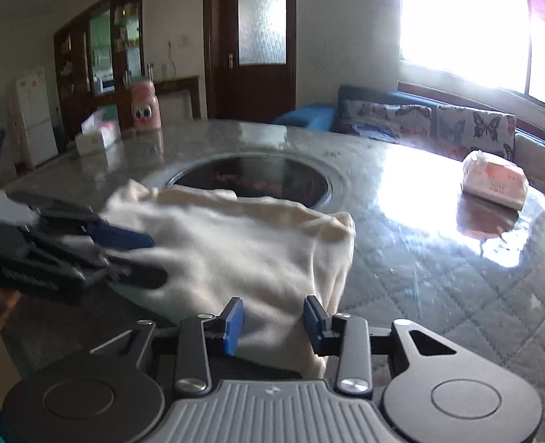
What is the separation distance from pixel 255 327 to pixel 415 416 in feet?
0.368

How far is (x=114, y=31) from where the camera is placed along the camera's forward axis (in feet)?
7.849

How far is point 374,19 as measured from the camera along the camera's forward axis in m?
1.507

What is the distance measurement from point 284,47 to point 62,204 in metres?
2.502

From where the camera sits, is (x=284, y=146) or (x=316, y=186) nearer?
(x=316, y=186)

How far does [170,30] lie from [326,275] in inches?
114.58

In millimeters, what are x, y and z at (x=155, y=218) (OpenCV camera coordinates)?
(-116, -4, 258)

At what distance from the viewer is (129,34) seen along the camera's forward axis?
7.992 feet

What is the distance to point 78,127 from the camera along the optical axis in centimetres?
335.7

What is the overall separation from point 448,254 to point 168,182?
382mm

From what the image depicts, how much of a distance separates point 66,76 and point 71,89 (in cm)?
25.9

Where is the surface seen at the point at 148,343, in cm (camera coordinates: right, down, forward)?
(-3.8, 3.7, 7.2)

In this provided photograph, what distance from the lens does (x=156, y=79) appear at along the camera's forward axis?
2.403 m

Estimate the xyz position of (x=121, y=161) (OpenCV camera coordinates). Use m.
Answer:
(-0.305, -0.126, 0.494)

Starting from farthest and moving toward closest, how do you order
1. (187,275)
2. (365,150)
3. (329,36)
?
(329,36)
(365,150)
(187,275)

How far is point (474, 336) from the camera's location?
15.5cm

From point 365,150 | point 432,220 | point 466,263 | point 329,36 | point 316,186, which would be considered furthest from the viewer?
point 329,36

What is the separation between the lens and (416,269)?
22.5cm

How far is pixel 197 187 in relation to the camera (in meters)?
0.379

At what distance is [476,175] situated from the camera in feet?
1.156

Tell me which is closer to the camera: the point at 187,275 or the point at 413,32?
the point at 187,275

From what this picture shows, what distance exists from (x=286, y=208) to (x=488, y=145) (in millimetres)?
1822

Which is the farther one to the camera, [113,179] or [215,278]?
[113,179]
